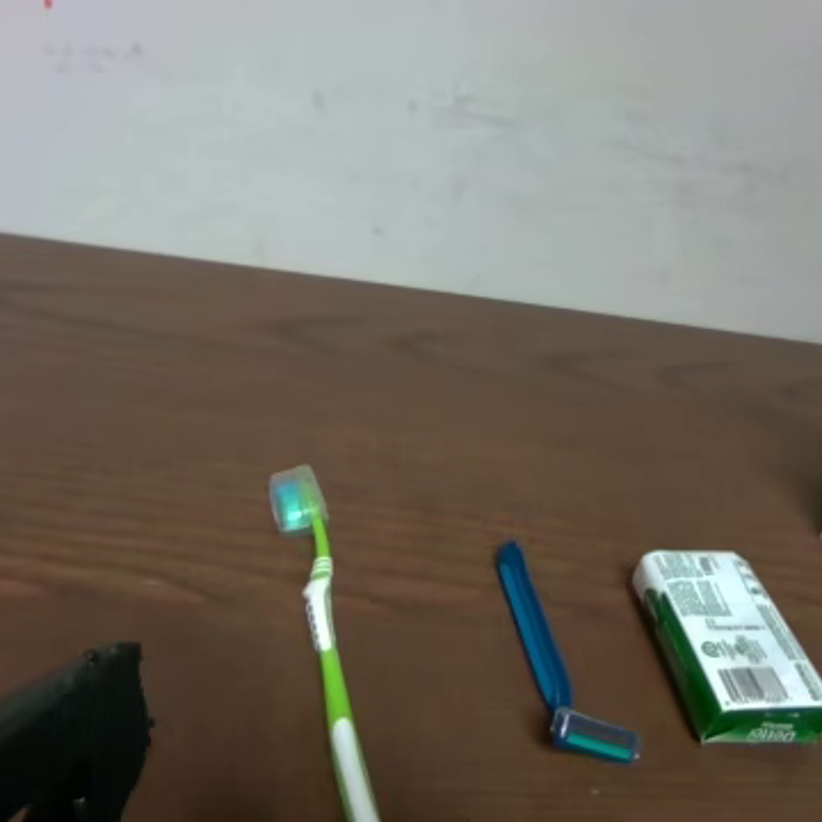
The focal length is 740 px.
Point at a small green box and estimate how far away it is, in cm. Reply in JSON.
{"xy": [745, 677], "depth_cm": 29.2}
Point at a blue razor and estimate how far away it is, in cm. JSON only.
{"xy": [583, 734], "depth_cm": 27.3}
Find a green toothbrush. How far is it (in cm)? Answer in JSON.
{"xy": [300, 510], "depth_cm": 34.4}
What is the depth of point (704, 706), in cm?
28.7
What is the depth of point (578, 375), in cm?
54.0
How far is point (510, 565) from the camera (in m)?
0.346
